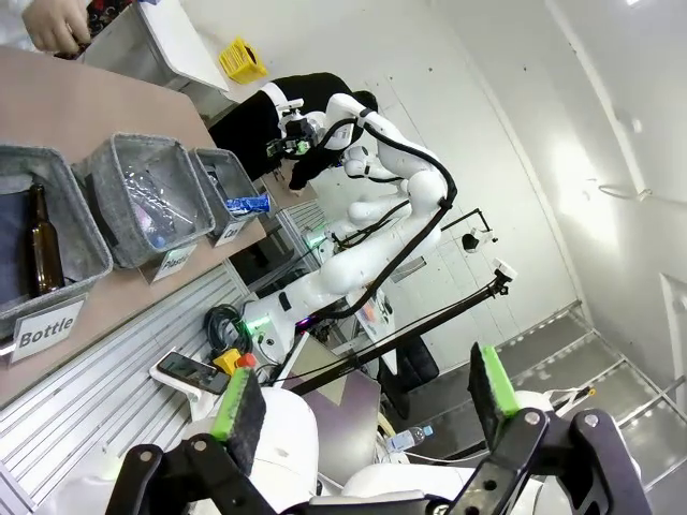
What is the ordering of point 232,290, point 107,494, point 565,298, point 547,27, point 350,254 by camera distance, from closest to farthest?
point 107,494 → point 350,254 → point 232,290 → point 547,27 → point 565,298

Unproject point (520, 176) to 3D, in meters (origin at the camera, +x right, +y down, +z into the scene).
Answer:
(1.741, -0.857, 3.491)

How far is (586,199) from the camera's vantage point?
2550 mm

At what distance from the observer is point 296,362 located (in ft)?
4.05

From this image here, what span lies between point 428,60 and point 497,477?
3789 millimetres

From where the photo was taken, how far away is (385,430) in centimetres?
133.6

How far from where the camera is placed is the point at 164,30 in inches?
49.47

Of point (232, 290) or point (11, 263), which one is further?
point (232, 290)

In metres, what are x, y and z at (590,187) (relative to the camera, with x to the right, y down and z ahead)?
(1.797, -0.554, 2.382)

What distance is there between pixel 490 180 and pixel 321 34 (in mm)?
2138

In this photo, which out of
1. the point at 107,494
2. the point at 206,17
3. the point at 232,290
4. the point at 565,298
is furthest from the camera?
the point at 565,298

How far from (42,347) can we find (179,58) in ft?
4.37

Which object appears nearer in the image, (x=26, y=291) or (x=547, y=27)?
(x=26, y=291)

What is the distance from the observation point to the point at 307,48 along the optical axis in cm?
326.0

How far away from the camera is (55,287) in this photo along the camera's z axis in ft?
1.31

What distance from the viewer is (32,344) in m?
0.34

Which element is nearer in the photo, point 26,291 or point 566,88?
point 26,291

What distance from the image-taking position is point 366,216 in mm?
2267

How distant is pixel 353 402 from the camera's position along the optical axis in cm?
122.4

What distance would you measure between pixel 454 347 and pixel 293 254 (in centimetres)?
257.1

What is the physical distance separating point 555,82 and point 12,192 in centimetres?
271.5

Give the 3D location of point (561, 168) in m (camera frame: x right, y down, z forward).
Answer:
(1.774, -0.767, 2.743)

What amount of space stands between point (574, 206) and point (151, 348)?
3240 millimetres
